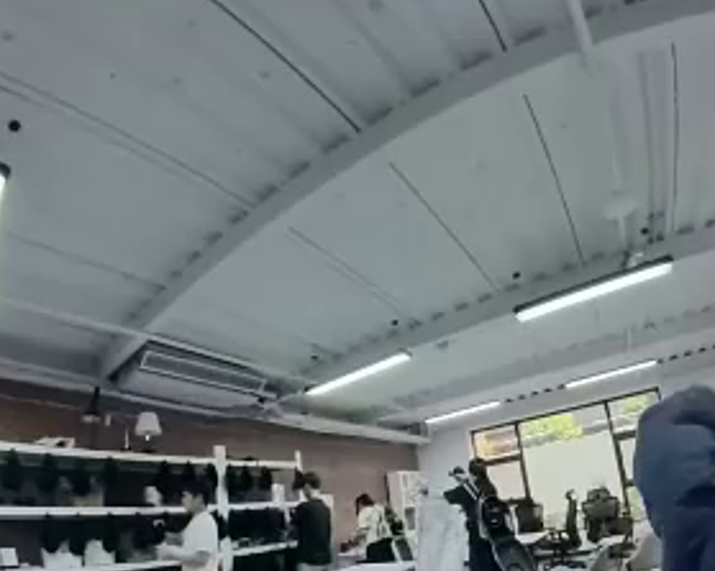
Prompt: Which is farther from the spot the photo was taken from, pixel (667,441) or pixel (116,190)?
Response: Pixel (116,190).

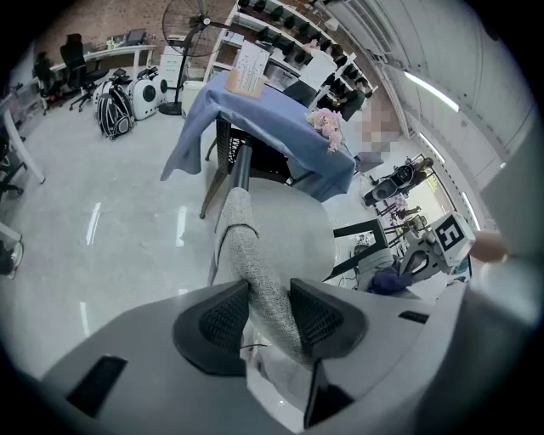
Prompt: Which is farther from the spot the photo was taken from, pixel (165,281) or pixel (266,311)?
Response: Pixel (165,281).

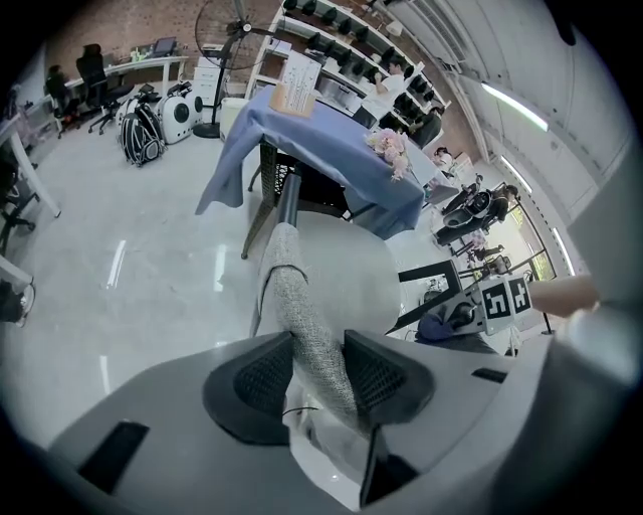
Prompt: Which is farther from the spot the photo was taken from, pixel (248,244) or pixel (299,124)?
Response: Pixel (248,244).

